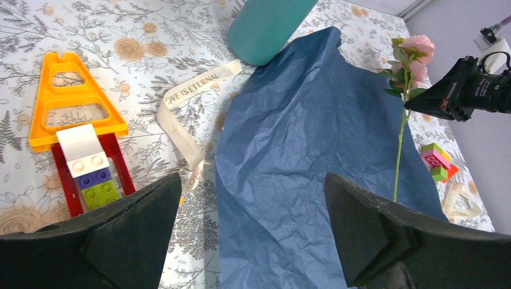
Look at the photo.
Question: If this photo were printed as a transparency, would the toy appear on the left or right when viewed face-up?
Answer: left

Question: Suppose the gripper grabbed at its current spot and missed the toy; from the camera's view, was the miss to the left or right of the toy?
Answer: right

